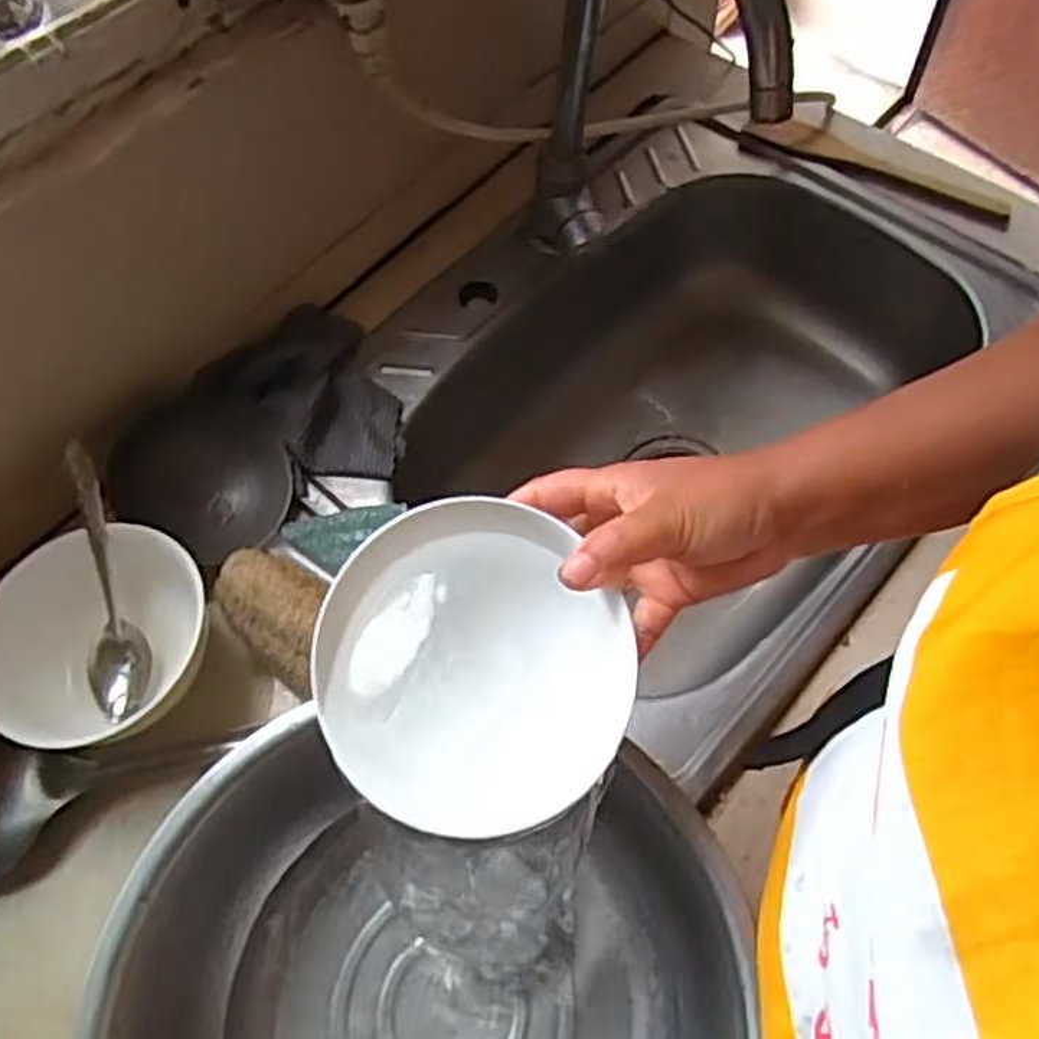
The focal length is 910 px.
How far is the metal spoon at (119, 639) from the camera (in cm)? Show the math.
Edge pixels: (86, 449), (116, 724)
Real size across the line of sight ≈ 17.3 cm
Apparent size = sqrt((116 - 86)^2 + (724 - 449)^2) = 277 px
Depth = focal length * real size / apparent size = 910 * 17.3 / 277 = 56.8 cm
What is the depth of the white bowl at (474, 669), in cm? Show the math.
Edge pixels: (474, 497), (474, 842)
Real size across the line of sight ≈ 15.3 cm
Apparent size = 842 - 497 = 345 px
Depth = focal length * real size / apparent size = 910 * 15.3 / 345 = 40.4 cm
